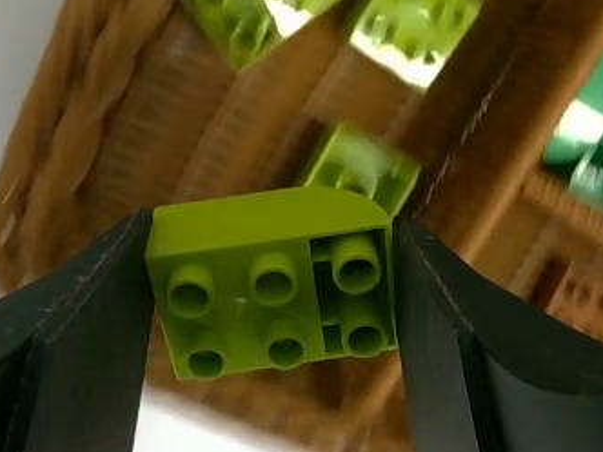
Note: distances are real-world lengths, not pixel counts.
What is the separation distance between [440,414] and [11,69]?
0.187m

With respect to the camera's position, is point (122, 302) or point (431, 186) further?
point (431, 186)

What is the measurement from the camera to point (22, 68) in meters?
0.230

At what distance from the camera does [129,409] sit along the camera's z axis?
128mm

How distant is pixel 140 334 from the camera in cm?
13.4

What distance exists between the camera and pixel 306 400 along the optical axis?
0.228 m

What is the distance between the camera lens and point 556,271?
0.275 metres

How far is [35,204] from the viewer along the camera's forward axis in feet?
0.608

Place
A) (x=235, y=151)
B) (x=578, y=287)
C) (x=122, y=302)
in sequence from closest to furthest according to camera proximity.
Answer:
(x=122, y=302)
(x=235, y=151)
(x=578, y=287)

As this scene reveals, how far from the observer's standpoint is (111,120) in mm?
233

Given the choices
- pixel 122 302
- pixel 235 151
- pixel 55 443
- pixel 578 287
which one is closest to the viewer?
pixel 55 443

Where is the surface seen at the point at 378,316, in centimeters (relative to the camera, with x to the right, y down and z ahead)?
(1.5, 1.8, 14.3)

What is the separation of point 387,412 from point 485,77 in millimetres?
118

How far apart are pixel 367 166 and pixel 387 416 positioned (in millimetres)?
79

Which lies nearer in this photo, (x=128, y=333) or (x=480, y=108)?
(x=128, y=333)

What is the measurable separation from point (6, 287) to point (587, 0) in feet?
0.612

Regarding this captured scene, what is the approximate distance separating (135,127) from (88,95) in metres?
0.052

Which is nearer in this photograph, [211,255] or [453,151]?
[211,255]

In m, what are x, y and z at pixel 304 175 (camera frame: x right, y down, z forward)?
(0.001, -0.017, 0.239)

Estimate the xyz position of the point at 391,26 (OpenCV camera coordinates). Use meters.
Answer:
(0.028, -0.062, 0.216)

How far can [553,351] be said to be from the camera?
8.0 centimetres

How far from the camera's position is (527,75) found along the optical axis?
224 millimetres

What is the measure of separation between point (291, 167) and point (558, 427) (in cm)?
19.6
